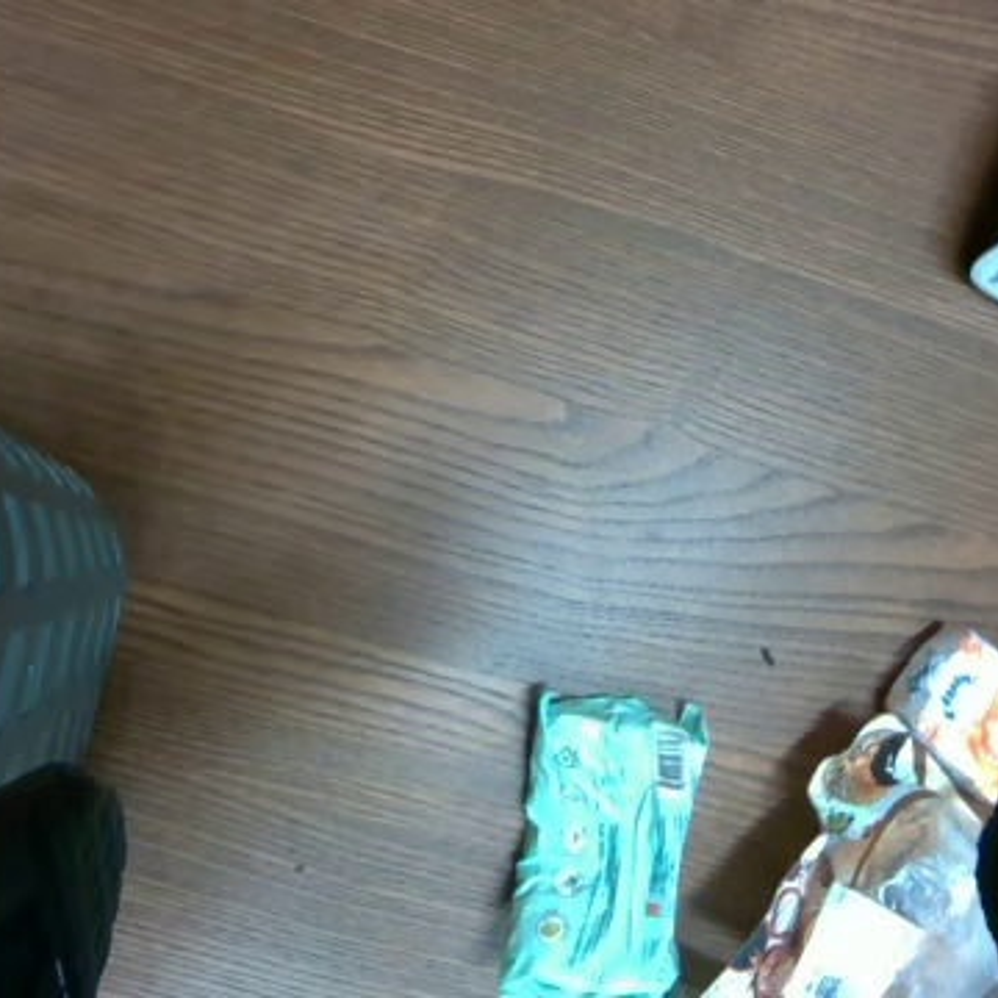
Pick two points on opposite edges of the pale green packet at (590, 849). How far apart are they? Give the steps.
Physical size ≈ 6.3 cm
Edge pixels: (527, 842), (681, 861)
Size in the image = √((681 - 527)² + (861 - 842)²) = 155 px
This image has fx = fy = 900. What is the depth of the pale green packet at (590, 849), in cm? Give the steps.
Distance = focal length × physical size / size in the image = 900 × 6.3 / 155 = 36.6 cm
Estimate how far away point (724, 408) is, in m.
0.41
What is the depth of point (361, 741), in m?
0.38
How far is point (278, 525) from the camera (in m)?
0.38
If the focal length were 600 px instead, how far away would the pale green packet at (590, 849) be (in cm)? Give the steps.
Distance = focal length × physical size / size in the image = 600 × 6.3 / 155 = 24.4 cm
